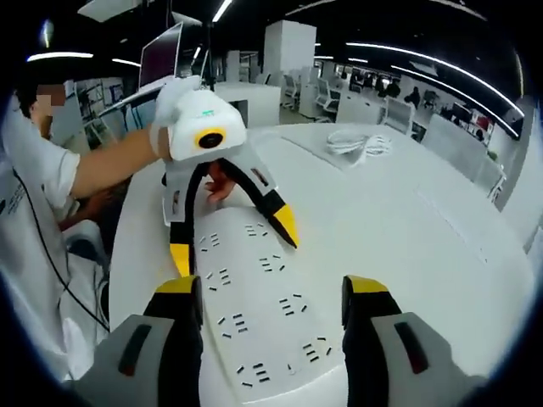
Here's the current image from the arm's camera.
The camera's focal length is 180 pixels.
Please identify which of the strip at column 240, row 322 and the spot at pixel column 329, row 114 is nearest the camera. Tell me briefly.
The strip at column 240, row 322.

distance camera the spot at pixel column 373, row 206
[millimeters] Tell me briefly.
Maybe 272 millimeters.

does the spot at pixel column 190, row 137 exceed 100 millimeters in distance from the camera
yes

